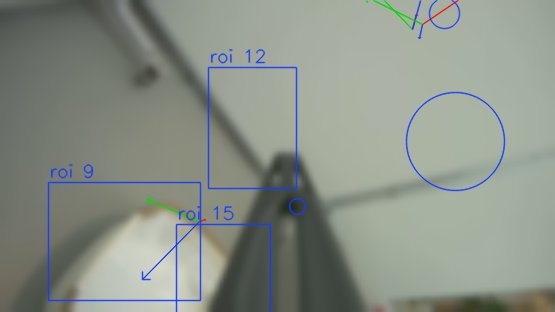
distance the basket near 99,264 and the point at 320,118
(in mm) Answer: 609 mm
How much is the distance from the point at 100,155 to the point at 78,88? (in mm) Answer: 147 mm
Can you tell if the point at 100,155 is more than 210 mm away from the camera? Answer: yes
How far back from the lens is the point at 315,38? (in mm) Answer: 552 mm
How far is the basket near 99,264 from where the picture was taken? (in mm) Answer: 273 mm
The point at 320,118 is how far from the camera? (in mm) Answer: 695 mm
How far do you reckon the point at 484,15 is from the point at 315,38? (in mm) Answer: 378 mm
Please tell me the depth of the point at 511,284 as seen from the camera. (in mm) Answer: 1070 mm
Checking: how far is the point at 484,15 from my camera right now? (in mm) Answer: 446 mm
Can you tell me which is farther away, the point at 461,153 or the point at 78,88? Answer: the point at 461,153
